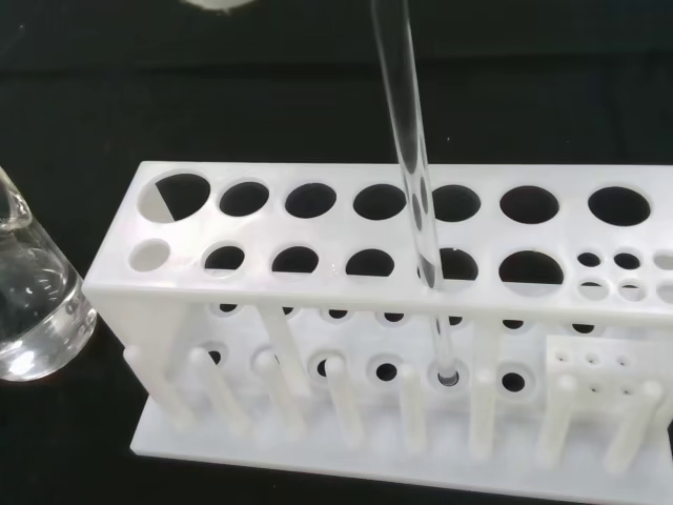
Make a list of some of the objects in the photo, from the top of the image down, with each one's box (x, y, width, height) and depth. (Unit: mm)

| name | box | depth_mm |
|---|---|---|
| white test tube rack | [84, 162, 589, 342] | 245 |
| clear glass flask | [0, 168, 96, 213] | 313 |

